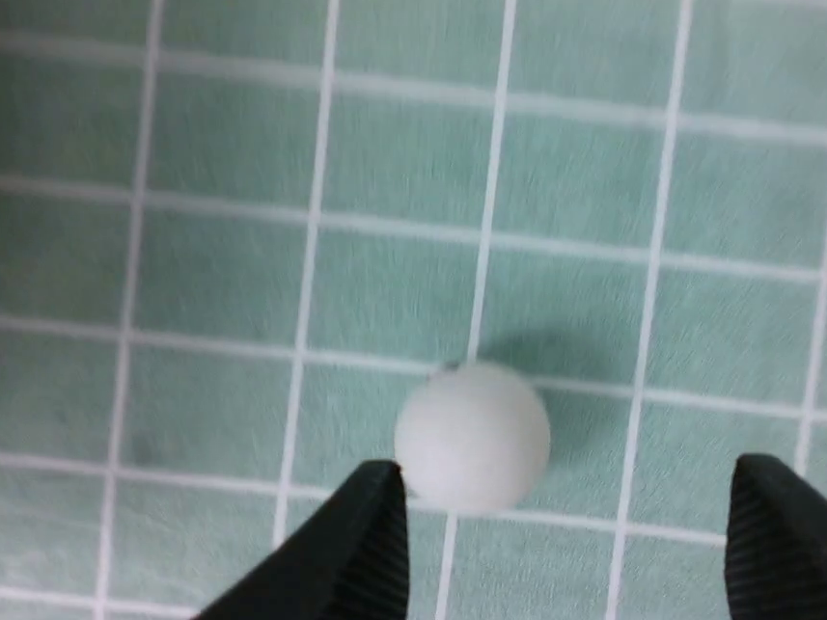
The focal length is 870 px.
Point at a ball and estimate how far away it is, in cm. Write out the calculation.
Pixel: (472, 436)
Opposite edges: (394, 437), (550, 437)
Span in pixels = 550 - 394 = 156 px
True span ≈ 4.1 cm
Depth = focal length · true span / span in pixels = 870 · 4.1 / 156 = 22.9 cm
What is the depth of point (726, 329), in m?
0.253
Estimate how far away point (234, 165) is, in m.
0.249
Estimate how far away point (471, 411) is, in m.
0.219
